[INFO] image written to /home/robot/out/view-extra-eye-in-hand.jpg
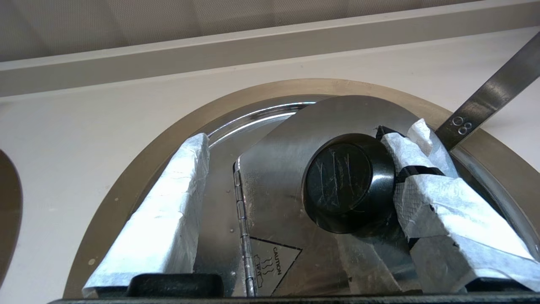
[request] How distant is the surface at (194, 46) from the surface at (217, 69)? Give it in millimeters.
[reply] 31
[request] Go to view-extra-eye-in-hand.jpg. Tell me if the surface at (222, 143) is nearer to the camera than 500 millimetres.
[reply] yep
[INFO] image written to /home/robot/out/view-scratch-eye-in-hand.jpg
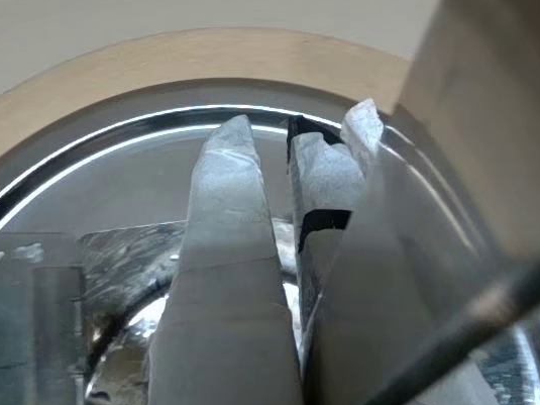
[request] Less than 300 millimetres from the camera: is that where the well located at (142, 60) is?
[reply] yep
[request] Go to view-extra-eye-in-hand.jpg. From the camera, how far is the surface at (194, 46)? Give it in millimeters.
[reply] 247
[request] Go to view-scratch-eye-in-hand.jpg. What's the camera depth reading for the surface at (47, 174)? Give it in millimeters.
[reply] 224
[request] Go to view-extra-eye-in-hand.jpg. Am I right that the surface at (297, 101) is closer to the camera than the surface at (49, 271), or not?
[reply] nope
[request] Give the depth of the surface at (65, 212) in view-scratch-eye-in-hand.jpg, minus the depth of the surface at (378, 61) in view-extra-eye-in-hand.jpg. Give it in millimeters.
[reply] -36
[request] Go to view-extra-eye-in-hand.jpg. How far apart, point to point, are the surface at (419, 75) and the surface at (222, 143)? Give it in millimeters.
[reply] 186
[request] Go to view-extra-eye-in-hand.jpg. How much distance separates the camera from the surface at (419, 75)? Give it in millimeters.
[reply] 244
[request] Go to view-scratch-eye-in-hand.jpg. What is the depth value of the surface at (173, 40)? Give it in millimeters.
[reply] 243
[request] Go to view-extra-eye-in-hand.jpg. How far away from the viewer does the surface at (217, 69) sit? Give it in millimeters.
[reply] 269
